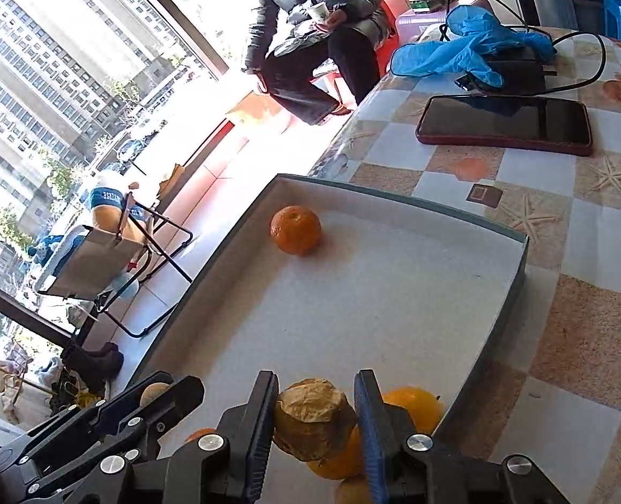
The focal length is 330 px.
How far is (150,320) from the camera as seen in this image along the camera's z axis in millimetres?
1362

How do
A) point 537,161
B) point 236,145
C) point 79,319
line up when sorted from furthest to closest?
1. point 236,145
2. point 79,319
3. point 537,161

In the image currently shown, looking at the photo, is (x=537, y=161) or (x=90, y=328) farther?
(x=90, y=328)

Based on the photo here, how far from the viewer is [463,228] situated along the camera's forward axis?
0.178m

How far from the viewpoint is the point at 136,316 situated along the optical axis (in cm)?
145.1

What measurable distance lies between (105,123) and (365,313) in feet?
6.625

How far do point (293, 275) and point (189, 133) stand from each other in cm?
191.2

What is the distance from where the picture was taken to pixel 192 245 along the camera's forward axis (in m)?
1.514

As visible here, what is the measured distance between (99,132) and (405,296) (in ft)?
6.645

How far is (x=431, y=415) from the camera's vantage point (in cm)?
12.8

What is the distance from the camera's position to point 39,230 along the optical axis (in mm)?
1441

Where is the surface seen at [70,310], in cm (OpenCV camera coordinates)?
(-124.5, 25.9, 136.7)

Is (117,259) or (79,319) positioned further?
(79,319)

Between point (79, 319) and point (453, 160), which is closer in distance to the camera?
point (453, 160)

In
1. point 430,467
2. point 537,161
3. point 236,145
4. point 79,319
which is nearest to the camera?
point 430,467

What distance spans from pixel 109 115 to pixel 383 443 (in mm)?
2116

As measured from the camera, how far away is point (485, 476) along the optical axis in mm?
58

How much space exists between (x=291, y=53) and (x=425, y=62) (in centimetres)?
107.1

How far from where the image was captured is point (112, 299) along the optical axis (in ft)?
3.847

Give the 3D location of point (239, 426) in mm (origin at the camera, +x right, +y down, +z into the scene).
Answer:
(-20, 48, 80)

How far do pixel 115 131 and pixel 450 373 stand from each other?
2064 millimetres

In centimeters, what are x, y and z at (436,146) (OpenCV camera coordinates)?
(11.0, -9.7, 26.9)

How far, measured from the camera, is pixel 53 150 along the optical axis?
1.419 metres
